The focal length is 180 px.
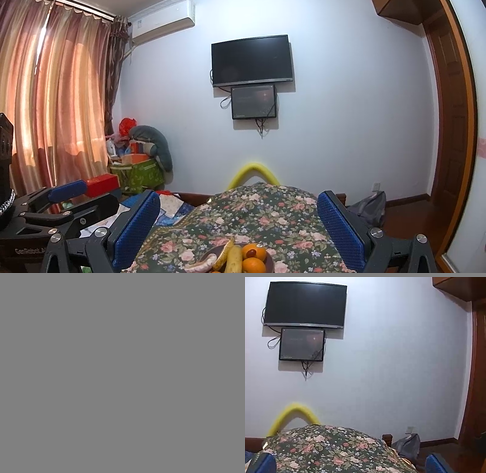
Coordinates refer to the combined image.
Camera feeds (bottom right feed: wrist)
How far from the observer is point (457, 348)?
216.1cm

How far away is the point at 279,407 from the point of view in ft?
5.01

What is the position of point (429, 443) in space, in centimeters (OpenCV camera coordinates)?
(85.6, 87.2, 214.6)

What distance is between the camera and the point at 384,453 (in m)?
0.81

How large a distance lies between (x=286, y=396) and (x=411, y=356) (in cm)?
135.1

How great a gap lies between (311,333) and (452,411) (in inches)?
78.27

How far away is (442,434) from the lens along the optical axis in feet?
7.30

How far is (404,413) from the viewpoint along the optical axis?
197.9cm

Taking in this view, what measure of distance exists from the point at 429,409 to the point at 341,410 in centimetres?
109.2

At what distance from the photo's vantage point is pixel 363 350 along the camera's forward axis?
1.75 meters

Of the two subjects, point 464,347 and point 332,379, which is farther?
point 464,347

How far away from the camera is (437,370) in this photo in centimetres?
207.2

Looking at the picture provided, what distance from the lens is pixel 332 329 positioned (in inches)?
64.53

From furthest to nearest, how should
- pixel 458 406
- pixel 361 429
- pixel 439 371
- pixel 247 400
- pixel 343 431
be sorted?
pixel 458 406 > pixel 439 371 > pixel 361 429 > pixel 247 400 > pixel 343 431

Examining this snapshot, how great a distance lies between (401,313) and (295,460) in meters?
1.73

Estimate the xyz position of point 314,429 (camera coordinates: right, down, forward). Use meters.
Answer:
(-0.261, 0.275, 0.864)

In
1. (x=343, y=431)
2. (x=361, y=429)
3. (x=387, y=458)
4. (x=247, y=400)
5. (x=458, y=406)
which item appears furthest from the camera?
(x=458, y=406)

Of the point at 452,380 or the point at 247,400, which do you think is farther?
the point at 452,380

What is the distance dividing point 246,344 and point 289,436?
42.63 inches

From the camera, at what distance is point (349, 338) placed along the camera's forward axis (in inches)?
66.97

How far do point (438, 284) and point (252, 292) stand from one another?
202.5 centimetres

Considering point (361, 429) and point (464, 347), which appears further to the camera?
point (464, 347)

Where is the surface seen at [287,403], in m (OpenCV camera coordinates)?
(-0.726, 0.254, 1.553)
